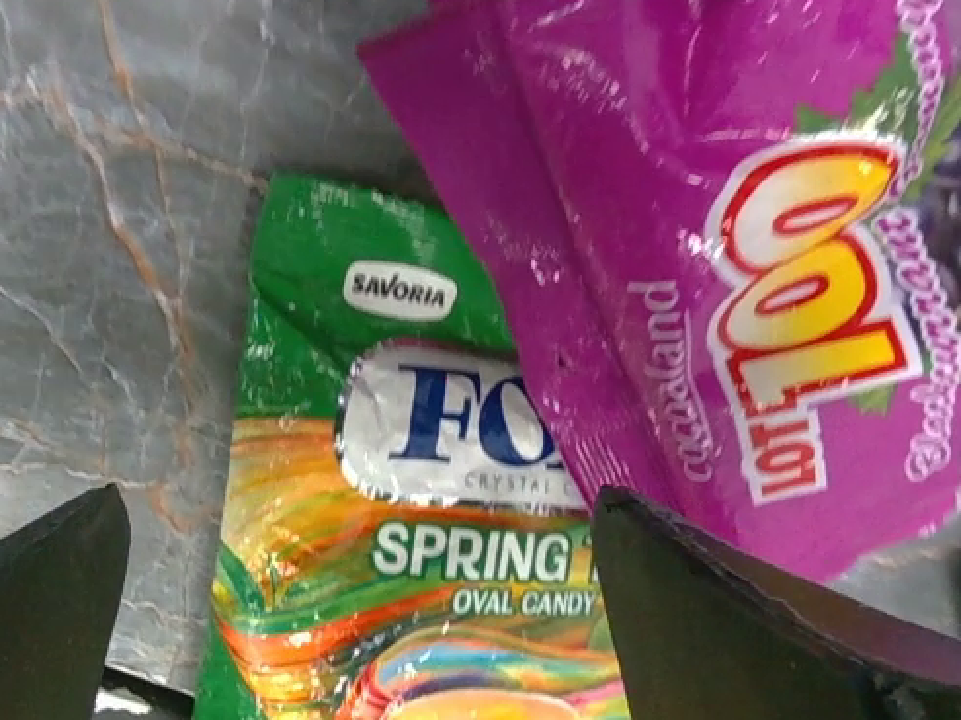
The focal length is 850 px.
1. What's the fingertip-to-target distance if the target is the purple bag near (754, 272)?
The purple bag near (754, 272) is 0.074 meters away.
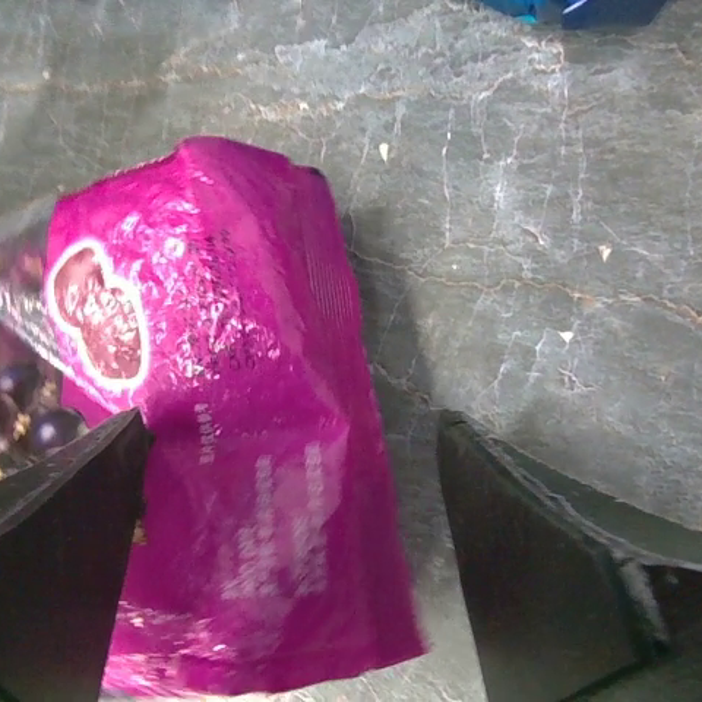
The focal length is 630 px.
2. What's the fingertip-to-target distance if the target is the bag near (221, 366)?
The bag near (221, 366) is 0.025 meters away.
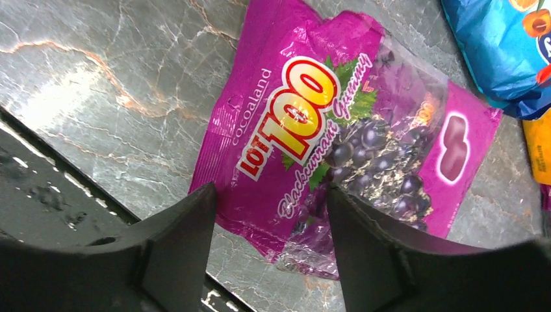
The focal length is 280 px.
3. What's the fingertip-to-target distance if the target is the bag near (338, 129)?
The bag near (338, 129) is 0.046 meters away.
